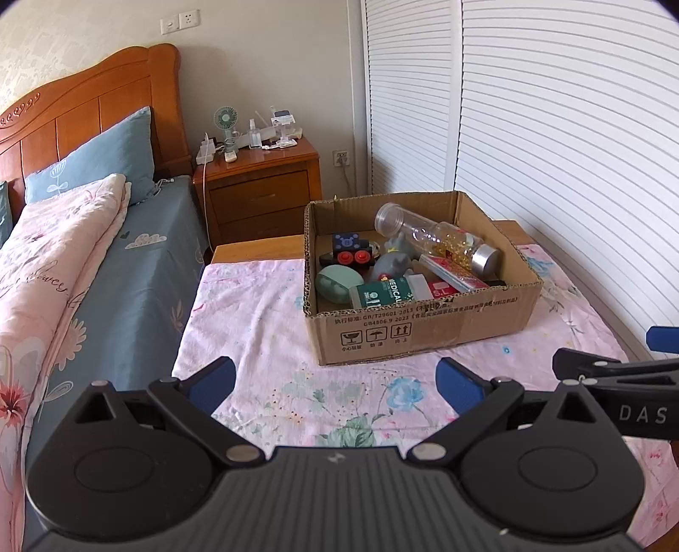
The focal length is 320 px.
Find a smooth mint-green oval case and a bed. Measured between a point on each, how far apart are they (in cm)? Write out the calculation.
Smooth mint-green oval case: pixel (338, 283), depth ≈ 36.6 cm
Bed: pixel (106, 272), depth ≈ 65.7 cm
Offset in the image plane ≈ 59.1 cm
Depth offset = 65.7 - 36.6 = 29.1 cm
Distance = √(offset in the image plane² + depth offset²) = √(59.1² + 29.1²) = 65.9 cm
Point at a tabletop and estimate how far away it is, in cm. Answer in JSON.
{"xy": [272, 306], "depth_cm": 40.6}
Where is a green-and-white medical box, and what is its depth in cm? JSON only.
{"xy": [382, 295], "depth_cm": 32.4}
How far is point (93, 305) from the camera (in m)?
0.561
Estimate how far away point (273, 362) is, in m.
0.338
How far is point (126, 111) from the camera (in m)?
0.943
